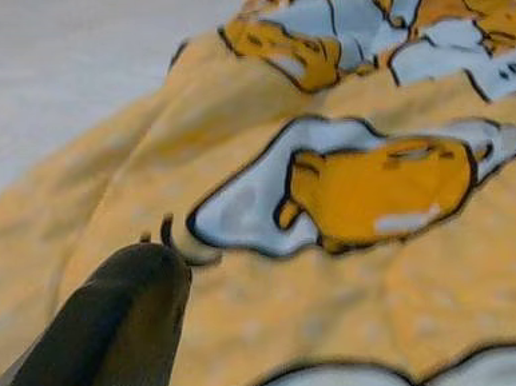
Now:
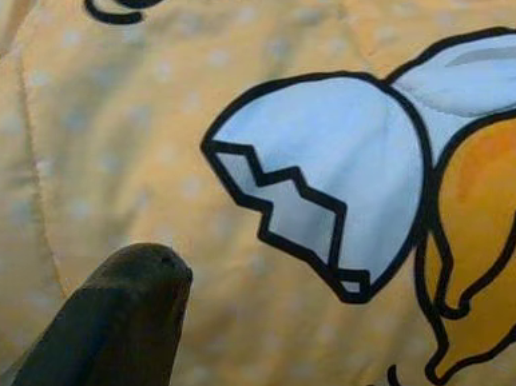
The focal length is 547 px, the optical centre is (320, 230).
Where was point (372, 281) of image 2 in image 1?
out of view
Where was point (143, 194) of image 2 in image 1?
out of view
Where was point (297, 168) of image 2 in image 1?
out of view
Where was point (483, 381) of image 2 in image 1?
out of view
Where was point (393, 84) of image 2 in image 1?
out of view
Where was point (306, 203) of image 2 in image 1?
out of view
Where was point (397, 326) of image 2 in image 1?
out of view
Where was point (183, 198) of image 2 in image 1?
out of view
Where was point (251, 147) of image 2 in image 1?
out of view
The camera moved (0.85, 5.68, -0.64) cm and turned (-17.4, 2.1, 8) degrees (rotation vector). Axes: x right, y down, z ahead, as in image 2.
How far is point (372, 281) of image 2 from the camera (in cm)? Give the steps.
In image 1: out of view, so can't triangulate
Depth ≈ 25.1 cm
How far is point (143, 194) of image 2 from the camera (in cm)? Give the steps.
In image 1: out of view, so can't triangulate
Depth ≈ 25.6 cm
